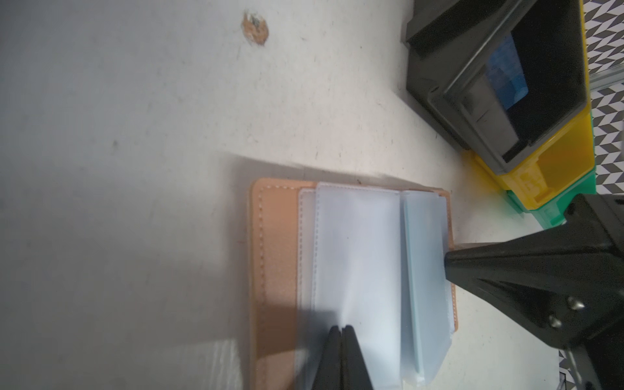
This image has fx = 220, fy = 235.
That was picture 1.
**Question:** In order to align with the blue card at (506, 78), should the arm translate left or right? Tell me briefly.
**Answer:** Looks like right.

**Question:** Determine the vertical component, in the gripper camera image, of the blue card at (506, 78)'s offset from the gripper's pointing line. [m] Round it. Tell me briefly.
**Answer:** Moving 0.10 m up aligns it.

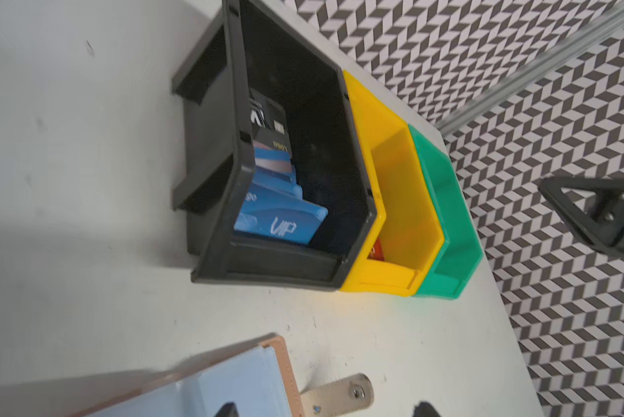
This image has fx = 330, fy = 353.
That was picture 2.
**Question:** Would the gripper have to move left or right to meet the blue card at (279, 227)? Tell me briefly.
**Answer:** From what I can see, left.

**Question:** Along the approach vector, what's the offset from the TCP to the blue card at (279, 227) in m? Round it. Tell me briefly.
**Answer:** About 0.15 m, forward only.

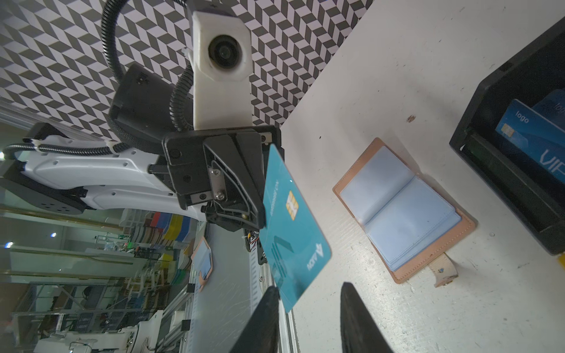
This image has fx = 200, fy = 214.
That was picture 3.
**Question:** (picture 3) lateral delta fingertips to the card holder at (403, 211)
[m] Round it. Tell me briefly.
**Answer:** Estimate: 0.14 m right.

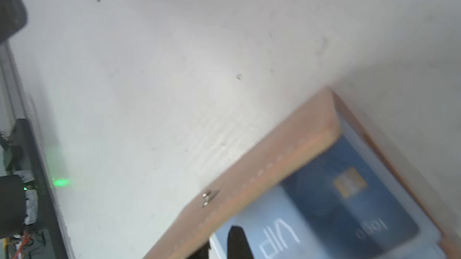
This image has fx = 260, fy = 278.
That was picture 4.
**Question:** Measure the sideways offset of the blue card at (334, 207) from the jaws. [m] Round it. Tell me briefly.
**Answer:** Around 0.06 m right.

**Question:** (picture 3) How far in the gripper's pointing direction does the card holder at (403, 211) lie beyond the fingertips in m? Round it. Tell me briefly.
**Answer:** About 0.15 m, forward only.

